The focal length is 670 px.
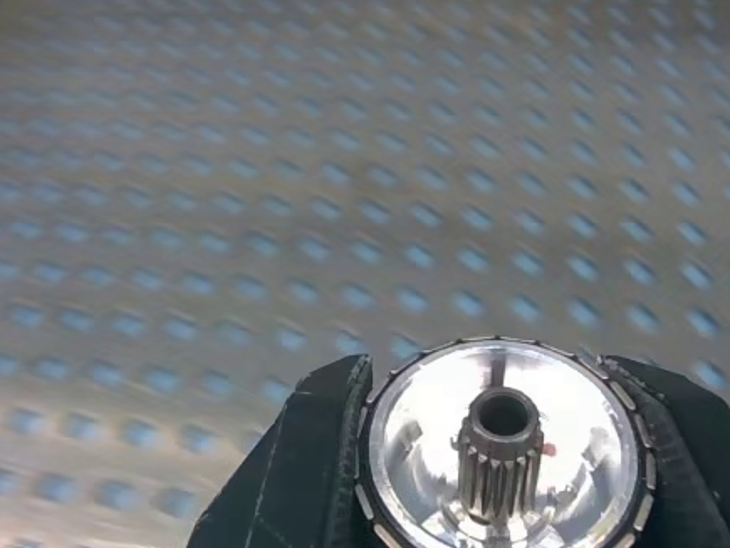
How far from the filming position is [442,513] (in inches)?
2.98

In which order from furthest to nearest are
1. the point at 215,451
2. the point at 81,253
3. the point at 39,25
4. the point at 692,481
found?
the point at 39,25 → the point at 81,253 → the point at 215,451 → the point at 692,481

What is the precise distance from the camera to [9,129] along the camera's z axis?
254 mm

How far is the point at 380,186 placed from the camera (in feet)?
0.720

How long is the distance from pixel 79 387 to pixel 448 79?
16.3 centimetres

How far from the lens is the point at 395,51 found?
261mm

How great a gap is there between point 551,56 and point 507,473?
0.215 m

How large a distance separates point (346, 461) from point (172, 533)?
4.21 inches

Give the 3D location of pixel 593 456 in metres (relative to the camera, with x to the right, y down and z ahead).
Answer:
(0.027, 0.022, 0.076)

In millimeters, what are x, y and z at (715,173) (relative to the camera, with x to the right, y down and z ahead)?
(115, -33, 210)

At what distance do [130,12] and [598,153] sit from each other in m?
0.204

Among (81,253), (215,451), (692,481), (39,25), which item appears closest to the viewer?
(692,481)

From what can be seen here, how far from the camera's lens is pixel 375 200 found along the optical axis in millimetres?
217

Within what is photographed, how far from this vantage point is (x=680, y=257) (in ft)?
0.630

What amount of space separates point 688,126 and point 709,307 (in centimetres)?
7.5

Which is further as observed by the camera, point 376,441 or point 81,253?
point 81,253

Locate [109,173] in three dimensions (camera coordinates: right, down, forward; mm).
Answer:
(-88, -35, 236)

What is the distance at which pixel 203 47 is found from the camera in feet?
0.898

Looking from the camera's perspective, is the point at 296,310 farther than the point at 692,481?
Yes

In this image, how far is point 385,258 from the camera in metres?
0.202

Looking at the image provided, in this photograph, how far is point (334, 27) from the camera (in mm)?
274

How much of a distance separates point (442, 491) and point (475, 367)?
0.016m
